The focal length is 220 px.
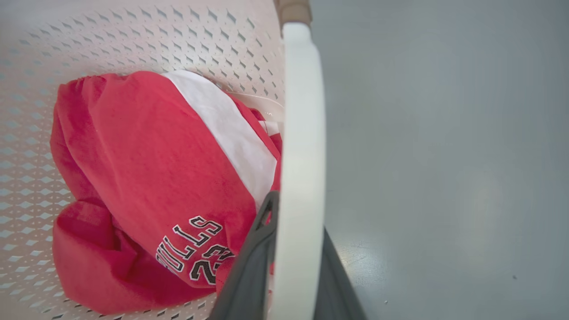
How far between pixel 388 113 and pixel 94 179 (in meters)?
0.252

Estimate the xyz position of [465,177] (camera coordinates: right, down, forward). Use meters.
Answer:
(0.159, 0.000, 0.189)

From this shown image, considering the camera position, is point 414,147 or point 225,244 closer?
point 225,244

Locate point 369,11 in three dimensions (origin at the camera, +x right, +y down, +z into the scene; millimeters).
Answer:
(85, -167, 215)

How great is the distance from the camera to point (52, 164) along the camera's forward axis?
187mm

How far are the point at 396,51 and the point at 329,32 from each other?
6.9 cm

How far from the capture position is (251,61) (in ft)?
0.502

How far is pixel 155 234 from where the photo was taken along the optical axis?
0.147 m

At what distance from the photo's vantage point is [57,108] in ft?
0.574

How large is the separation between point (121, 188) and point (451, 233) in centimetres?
26.5

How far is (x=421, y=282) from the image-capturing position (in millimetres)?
192

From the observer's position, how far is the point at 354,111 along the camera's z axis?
0.220 meters

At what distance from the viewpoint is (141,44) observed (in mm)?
158

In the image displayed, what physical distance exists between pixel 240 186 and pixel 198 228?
0.130ft

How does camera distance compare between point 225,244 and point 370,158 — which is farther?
point 370,158

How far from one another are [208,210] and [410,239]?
0.573ft

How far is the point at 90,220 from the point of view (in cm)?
17.3

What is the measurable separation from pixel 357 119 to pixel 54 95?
277mm

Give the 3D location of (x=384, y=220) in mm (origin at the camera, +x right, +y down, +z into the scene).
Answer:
(92, 39, 201)

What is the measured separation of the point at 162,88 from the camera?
15.6cm
